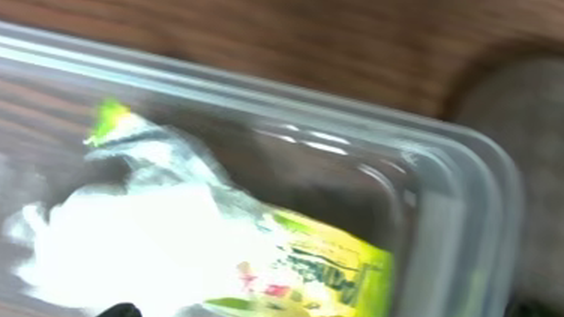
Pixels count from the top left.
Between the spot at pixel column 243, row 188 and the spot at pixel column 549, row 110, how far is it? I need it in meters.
approx 0.152 meters
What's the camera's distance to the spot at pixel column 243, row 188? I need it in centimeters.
Close to 23.9 centimeters.
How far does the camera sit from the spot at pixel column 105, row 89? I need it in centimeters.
The depth is 25.0 centimeters.
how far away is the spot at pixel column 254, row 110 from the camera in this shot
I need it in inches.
Its depth is about 9.5 inches.
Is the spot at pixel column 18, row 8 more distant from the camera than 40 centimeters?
no
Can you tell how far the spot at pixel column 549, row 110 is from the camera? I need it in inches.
I'd estimate 8.7 inches.
